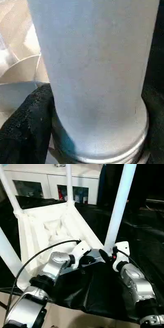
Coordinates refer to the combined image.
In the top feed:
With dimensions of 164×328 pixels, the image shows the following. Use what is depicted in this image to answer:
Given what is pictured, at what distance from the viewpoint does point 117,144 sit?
0.242ft

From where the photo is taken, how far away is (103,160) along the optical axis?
0.07 metres

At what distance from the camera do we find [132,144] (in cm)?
7.5

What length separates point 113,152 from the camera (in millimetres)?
74
